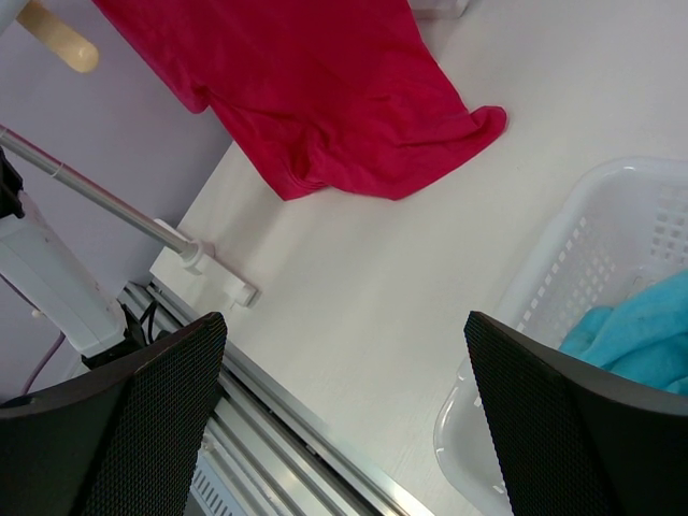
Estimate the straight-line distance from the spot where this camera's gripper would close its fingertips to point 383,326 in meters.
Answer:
0.333

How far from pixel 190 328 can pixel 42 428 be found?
0.062 meters

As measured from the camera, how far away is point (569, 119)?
457 mm

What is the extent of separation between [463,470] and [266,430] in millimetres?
294

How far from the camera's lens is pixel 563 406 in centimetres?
8.1

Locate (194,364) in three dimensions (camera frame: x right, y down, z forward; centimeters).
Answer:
(-4.3, 2.9, 11.7)

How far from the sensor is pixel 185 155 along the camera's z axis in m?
0.837

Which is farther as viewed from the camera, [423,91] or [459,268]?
[423,91]

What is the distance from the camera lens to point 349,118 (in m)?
0.635

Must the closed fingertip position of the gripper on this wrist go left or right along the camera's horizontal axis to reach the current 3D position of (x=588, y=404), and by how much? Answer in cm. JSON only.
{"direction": "right", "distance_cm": 4.3}

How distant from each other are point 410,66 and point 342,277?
31.5cm

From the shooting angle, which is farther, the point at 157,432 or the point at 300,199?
the point at 300,199

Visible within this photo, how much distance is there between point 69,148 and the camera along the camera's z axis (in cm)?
70.0

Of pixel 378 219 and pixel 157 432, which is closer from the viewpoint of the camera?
pixel 157 432

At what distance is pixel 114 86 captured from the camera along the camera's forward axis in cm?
71.6

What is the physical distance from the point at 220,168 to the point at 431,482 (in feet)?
2.232

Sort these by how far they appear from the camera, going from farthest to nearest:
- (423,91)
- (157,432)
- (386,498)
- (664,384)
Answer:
(423,91), (386,498), (664,384), (157,432)

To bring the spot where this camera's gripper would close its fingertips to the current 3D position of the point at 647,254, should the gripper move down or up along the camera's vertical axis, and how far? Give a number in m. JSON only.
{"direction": "up", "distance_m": 0.026}

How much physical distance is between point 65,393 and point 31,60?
0.776 m

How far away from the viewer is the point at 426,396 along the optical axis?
41.4 centimetres

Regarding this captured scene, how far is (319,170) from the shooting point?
2.017 ft

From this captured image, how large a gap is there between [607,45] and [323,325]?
461mm

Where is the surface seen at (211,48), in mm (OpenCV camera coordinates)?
(-201, -313, 612)

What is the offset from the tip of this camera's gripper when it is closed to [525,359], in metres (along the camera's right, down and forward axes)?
(0.043, 0.003, -0.051)

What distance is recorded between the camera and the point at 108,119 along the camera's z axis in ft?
2.379

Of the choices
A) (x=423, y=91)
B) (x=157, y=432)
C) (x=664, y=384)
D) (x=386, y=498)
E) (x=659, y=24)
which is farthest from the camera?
(x=423, y=91)

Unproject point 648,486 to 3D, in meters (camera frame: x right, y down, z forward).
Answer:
(0.044, 0.033, 0.061)
